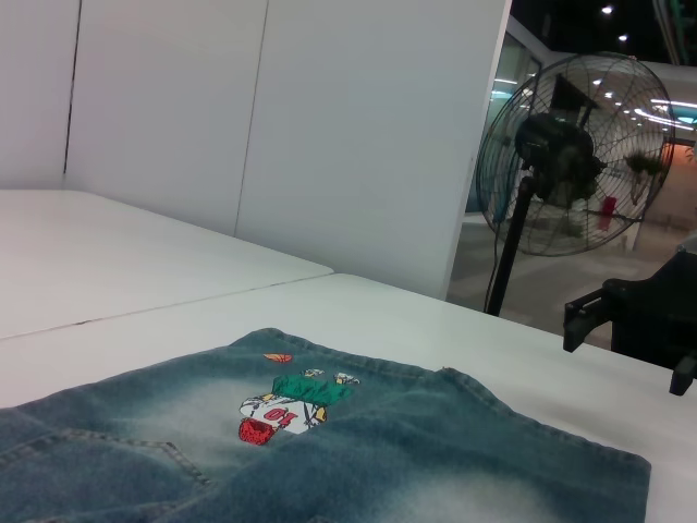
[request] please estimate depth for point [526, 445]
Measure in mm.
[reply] 497
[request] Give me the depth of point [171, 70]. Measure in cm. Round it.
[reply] 117
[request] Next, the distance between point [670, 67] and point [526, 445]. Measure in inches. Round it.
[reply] 197
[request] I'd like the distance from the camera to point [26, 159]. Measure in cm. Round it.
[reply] 120
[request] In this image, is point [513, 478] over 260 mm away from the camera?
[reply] yes
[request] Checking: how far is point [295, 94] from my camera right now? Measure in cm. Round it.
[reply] 107
